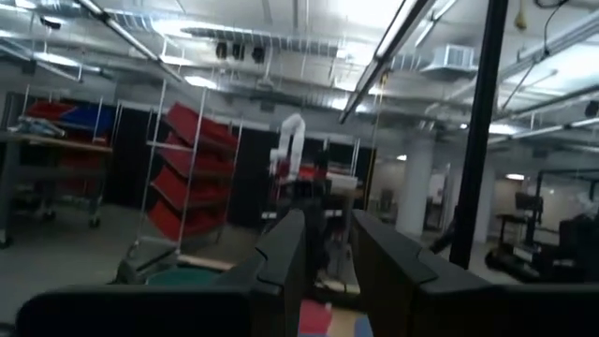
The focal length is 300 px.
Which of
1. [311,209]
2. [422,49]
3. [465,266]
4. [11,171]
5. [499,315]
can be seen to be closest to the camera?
[499,315]

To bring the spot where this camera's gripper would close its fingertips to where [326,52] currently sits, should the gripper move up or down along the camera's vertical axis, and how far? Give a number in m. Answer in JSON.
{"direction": "up", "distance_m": 1.479}

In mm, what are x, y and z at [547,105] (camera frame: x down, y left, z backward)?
(-872, -3237, -3936)

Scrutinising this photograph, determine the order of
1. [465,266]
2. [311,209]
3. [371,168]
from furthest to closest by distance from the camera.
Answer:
[371,168]
[465,266]
[311,209]

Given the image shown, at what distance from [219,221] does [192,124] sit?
1.322m

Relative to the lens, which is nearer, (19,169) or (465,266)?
(465,266)

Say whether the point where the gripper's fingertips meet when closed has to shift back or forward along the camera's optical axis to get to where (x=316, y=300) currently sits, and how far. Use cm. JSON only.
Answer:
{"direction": "forward", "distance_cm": 64.5}

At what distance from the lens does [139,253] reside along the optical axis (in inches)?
116.69

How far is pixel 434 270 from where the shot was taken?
6.4 centimetres

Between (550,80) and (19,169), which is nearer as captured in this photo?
(19,169)

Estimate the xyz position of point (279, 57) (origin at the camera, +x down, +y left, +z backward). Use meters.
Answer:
(-1.488, 0.292, -3.947)

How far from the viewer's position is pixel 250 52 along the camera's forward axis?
3.994 m

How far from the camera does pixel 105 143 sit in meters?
4.350

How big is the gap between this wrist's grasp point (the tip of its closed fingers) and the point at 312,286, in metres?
0.716

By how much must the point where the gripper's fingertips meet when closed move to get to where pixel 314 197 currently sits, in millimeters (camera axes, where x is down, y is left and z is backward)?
(34, -17, -522)

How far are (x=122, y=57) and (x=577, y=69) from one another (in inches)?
232.38

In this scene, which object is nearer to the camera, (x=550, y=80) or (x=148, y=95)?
(x=550, y=80)

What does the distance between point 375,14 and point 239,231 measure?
3165mm

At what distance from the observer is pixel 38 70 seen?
4.584 meters

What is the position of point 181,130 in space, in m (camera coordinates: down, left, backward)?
(-0.424, 1.246, -3.122)

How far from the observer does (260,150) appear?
424.0 centimetres

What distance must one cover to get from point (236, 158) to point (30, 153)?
2.301m

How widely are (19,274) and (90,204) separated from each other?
1.852 meters

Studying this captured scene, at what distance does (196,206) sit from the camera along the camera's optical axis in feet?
10.821

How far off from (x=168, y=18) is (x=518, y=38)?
3.795m

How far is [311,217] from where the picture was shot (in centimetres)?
59.0

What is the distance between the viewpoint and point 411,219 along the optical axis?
14.706ft
